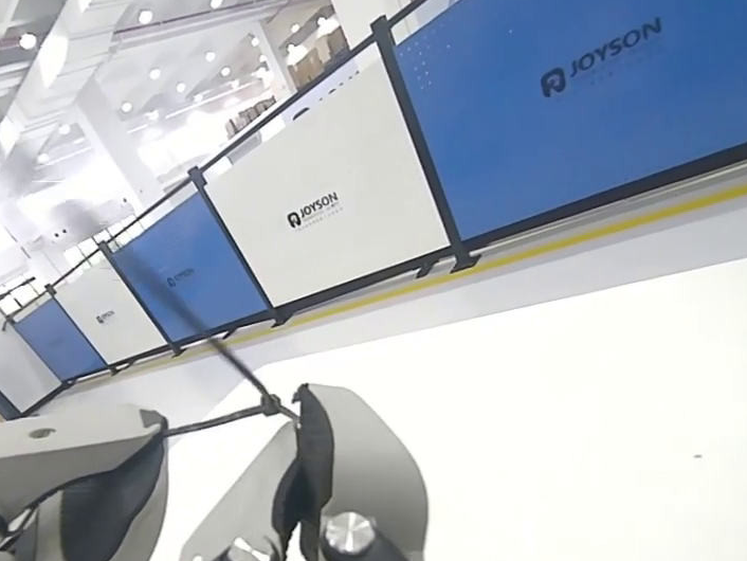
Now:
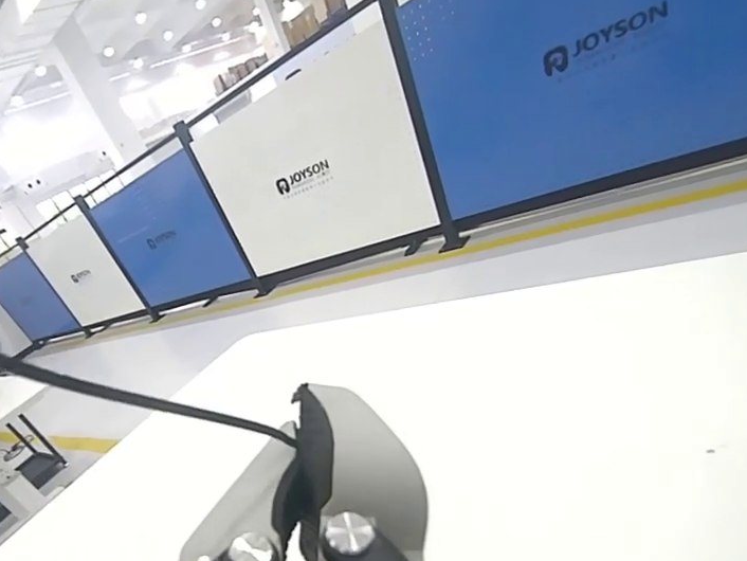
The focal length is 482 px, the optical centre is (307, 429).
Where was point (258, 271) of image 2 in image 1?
[274, 301]
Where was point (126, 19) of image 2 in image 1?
[142, 76]
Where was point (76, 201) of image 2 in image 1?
[100, 247]
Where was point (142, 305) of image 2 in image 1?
[164, 341]
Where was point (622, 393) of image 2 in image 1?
[616, 404]
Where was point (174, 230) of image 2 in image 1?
[192, 267]
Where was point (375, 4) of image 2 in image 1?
[374, 44]
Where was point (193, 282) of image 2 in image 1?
[212, 315]
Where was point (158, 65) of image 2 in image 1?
[172, 115]
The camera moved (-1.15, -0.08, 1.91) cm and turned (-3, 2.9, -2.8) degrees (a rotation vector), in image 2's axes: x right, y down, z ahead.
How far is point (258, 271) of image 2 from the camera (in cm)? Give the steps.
In image 1: (274, 301)
Lens distortion: small
Without the rotation = (274, 301) rotated by (3, -2.9, 2.8) degrees = (256, 271)
Disparity in x = 256 - 258 = -2 px, too small to triangulate
Depth ~ 311.7 cm
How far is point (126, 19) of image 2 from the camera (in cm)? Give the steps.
In image 1: (142, 76)
Lens distortion: small
Without the rotation = (142, 76) rotated by (3, -2.9, 2.8) degrees = (126, 20)
Disparity in y = 20 - 19 = 1 px, too small to triangulate
Depth ~ 530.3 cm
